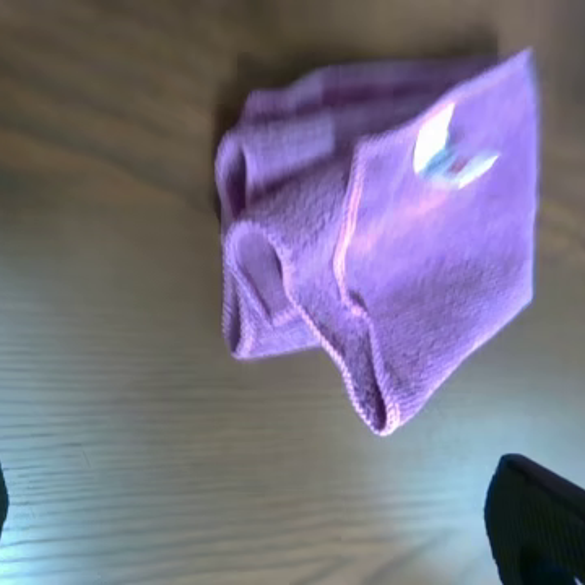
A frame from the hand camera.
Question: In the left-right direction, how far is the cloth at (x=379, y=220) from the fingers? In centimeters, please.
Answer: Maybe 5.6 cm right.

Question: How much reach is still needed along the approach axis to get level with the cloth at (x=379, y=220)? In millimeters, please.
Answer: 132 mm in the pointing direction.

